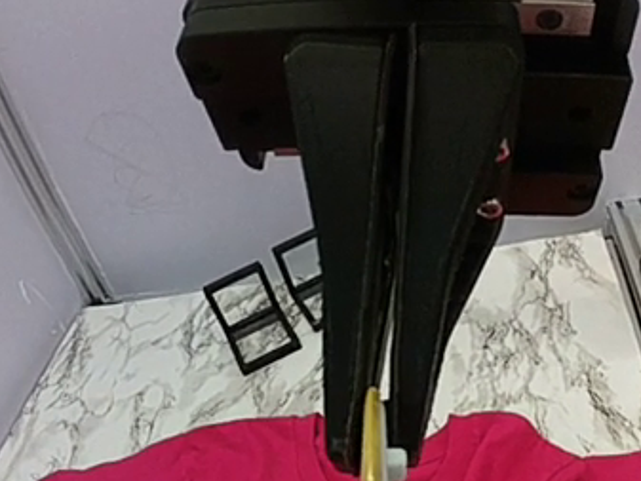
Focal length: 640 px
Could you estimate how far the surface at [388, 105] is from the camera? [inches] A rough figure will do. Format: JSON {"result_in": 5}
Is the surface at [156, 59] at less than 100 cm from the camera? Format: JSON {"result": true}
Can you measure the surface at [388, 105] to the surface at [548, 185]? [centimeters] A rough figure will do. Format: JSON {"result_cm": 6}
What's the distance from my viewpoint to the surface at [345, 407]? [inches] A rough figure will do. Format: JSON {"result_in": 4}
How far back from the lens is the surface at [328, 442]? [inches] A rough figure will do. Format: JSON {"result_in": 4}
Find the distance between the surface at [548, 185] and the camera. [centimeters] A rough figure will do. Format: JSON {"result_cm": 16}
